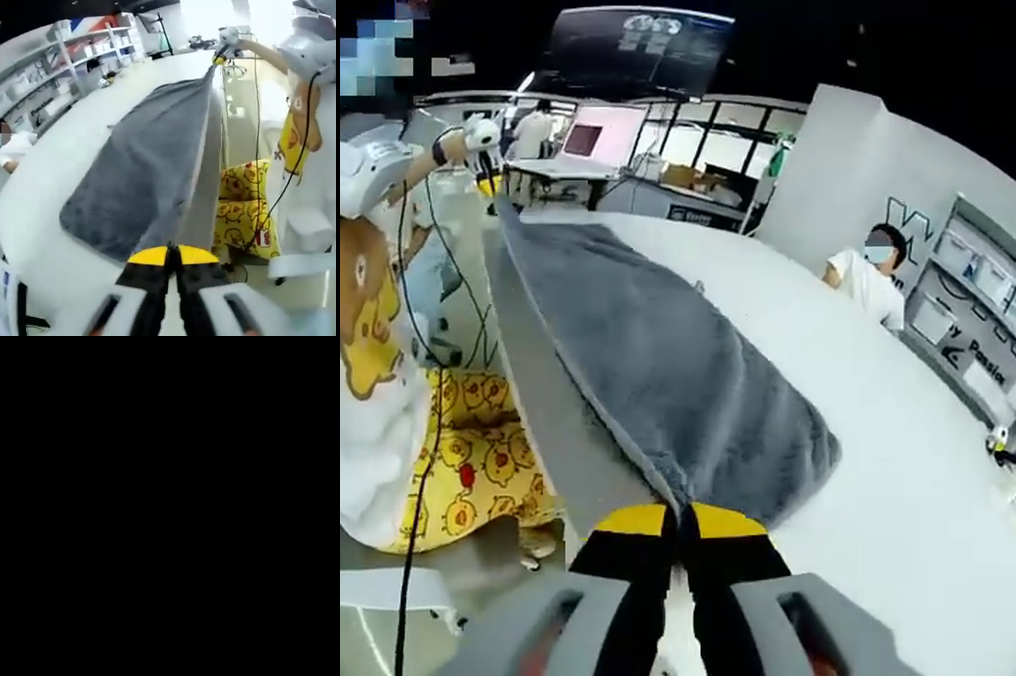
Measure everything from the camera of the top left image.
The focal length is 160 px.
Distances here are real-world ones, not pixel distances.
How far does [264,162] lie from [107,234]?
549mm

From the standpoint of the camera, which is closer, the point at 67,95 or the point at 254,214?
the point at 254,214

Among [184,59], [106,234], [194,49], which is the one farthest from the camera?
[194,49]

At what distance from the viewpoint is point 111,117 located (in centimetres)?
58.3

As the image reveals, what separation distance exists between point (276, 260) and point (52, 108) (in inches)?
119.75

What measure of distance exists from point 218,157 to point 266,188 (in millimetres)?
268

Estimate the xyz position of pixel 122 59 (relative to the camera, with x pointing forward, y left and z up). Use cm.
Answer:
(345.3, 128.2, 290.7)

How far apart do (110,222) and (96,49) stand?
402.7cm

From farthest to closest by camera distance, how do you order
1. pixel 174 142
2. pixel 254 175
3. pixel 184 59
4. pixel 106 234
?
pixel 184 59 → pixel 254 175 → pixel 174 142 → pixel 106 234

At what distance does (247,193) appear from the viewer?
496 millimetres

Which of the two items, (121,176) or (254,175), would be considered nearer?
(121,176)

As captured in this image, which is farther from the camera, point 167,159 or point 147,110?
point 147,110

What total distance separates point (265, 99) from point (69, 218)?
277.8 centimetres

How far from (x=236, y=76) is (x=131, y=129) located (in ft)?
12.412

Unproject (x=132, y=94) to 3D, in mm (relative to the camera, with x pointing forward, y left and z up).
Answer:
(731, 184, 364)

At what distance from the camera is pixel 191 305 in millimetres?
49

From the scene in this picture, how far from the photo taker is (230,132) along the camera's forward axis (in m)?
1.711

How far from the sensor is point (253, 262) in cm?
40.0

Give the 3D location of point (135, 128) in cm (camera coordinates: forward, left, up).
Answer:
(41.8, 8.7, 10.4)

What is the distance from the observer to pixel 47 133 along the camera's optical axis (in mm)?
894

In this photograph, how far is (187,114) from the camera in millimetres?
400

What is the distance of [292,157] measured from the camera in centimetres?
29.3

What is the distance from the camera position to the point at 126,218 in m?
0.233
